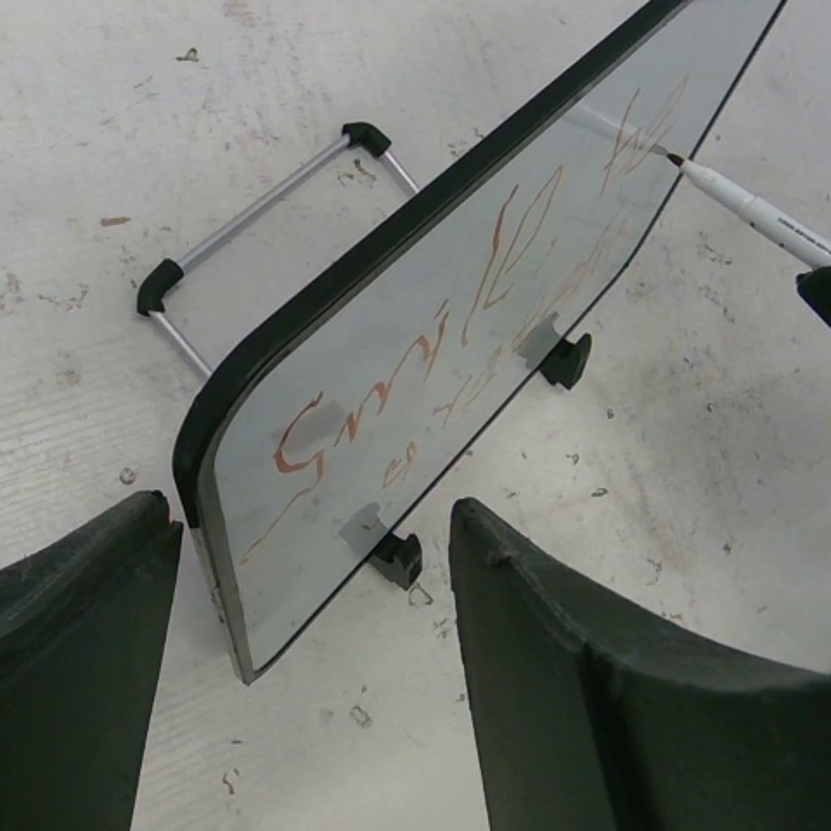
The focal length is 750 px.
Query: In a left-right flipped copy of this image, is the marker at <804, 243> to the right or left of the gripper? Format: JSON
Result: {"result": "left"}
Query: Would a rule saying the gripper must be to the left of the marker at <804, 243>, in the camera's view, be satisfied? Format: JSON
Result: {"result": "yes"}
